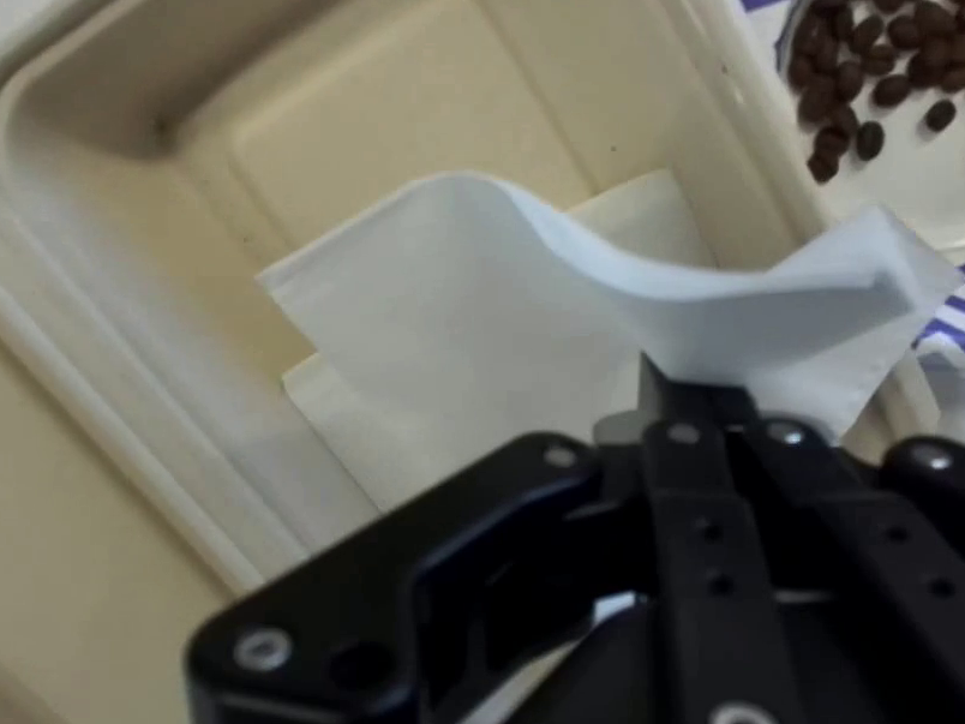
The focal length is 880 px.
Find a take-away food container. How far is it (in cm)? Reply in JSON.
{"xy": [46, 471], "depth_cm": 25.5}
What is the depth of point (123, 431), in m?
0.212
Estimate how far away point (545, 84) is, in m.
0.227
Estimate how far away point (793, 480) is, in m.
0.115
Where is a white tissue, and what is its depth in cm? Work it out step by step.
Position in the image: (478, 315)
Edge pixels: (297, 325), (957, 285)
Apparent size = √((957 - 297)² + (325 - 285)²) = 661 px
True size ≈ 12.7 cm
Depth = focal length · true size / apparent size = 880 · 12.7 / 661 = 16.9 cm
